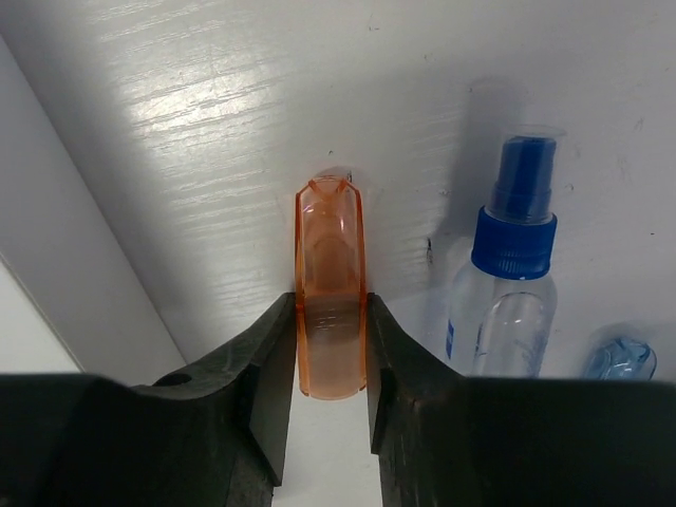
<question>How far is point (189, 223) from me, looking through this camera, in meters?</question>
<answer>0.135 m or so.</answer>
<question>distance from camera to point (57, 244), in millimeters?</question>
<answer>Point (57, 244) sits about 112 mm away.</answer>
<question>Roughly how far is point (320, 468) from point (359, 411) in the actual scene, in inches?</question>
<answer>roughly 1.6 in</answer>
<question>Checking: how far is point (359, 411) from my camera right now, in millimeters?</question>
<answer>Its depth is about 176 mm.</answer>
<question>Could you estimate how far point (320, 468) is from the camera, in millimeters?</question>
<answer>I'd say 193 mm.</answer>
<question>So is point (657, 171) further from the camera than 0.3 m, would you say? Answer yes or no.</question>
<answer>No</answer>
